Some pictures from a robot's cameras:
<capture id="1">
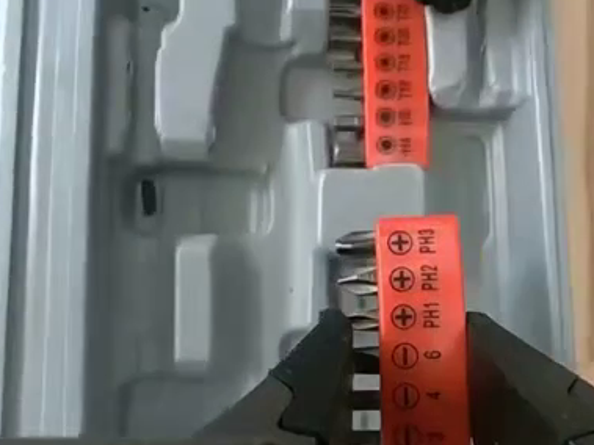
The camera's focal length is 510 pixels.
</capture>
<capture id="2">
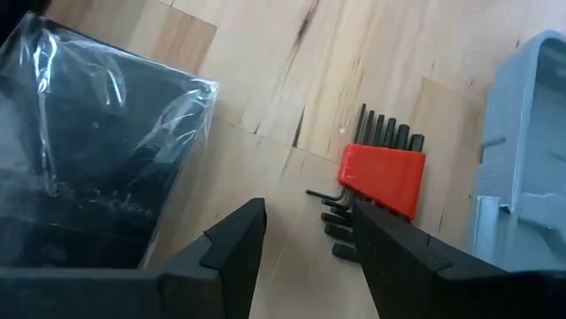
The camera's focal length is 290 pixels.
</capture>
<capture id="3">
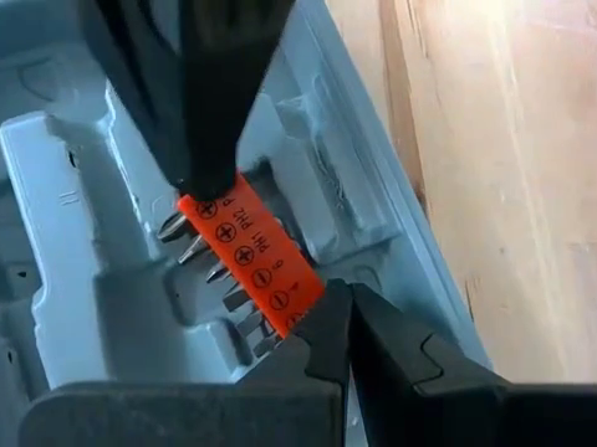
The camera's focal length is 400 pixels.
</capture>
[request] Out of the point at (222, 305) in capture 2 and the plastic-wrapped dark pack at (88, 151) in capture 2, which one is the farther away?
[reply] The plastic-wrapped dark pack at (88, 151) in capture 2
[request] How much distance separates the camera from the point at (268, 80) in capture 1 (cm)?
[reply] 14.4 centimetres
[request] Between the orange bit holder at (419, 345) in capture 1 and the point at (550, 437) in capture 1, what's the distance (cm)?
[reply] 3.7 centimetres
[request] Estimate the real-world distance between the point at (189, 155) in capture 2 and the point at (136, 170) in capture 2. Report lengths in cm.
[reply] 1.7 centimetres
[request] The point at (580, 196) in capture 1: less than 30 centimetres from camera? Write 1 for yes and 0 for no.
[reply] 1
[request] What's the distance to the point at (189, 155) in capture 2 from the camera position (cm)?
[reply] 9.7 centimetres
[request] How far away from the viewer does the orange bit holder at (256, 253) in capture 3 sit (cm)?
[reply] 10.5 centimetres
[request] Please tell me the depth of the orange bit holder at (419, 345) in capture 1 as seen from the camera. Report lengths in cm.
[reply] 9.3 centimetres
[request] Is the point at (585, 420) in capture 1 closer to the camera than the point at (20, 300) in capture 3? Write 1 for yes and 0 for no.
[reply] 1
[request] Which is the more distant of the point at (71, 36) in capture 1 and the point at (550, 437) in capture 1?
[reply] The point at (71, 36) in capture 1
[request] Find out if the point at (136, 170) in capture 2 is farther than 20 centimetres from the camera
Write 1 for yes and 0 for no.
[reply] 0
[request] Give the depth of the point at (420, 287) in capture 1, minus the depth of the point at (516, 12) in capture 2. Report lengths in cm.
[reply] -4.9 centimetres
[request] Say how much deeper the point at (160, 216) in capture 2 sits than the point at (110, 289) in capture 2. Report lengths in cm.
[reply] 5.2 centimetres
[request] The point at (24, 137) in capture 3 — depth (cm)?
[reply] 10.6 centimetres
